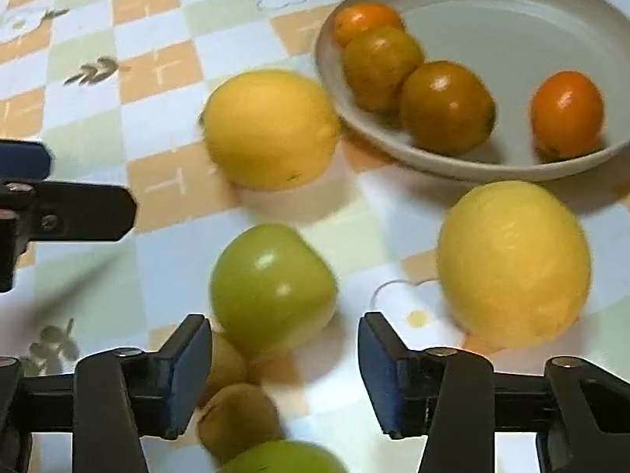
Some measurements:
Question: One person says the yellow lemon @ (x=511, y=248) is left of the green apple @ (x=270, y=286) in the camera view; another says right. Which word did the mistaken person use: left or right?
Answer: left

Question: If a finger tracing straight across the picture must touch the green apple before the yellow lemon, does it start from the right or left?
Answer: left

